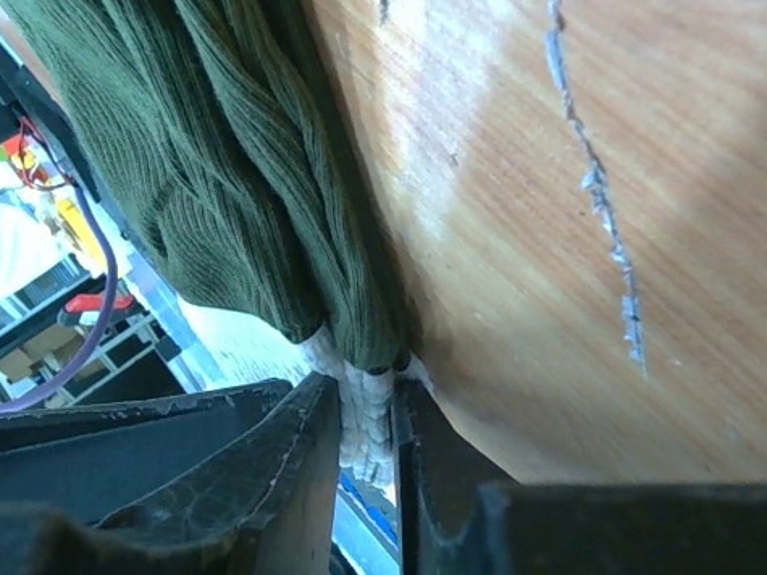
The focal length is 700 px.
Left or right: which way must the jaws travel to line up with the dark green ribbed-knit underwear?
Left
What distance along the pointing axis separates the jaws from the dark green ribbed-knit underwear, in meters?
0.012 metres
